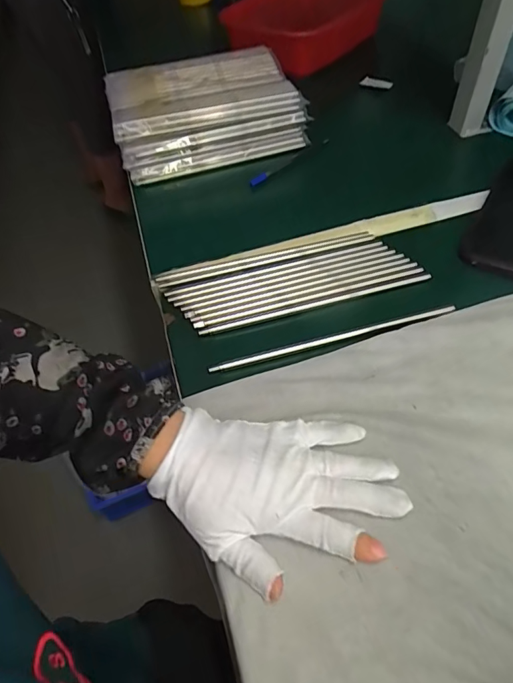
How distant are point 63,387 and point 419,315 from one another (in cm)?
30.4

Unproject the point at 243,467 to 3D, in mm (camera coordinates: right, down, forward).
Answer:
(-9, 84, 301)

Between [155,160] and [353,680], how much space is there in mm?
563

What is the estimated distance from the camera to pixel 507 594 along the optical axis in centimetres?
27.8

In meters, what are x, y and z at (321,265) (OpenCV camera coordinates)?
(0.066, -0.077, 0.457)

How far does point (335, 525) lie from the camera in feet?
0.973

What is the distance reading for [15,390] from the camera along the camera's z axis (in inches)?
11.18

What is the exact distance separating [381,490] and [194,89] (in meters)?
0.577

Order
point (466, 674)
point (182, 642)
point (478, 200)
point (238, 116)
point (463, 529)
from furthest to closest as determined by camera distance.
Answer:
point (238, 116) > point (478, 200) > point (182, 642) > point (463, 529) > point (466, 674)

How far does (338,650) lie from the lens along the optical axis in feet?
0.872

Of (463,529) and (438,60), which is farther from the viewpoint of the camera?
(438,60)

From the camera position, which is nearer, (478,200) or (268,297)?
(268,297)

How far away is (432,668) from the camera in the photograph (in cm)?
25.7

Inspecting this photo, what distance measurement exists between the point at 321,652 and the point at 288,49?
0.823 metres

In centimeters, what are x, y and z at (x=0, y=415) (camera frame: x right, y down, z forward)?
(-16.2, 4.7, 28.7)

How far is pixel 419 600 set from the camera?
0.914ft

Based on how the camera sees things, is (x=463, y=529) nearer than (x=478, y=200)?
Yes

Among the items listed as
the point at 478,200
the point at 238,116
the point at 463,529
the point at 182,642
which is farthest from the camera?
the point at 238,116

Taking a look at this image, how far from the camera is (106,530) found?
98.5cm

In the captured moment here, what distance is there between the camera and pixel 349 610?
0.277 m

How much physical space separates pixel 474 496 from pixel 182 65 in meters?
0.675

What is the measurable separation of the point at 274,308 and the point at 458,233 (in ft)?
0.739

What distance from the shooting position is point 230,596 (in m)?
0.285
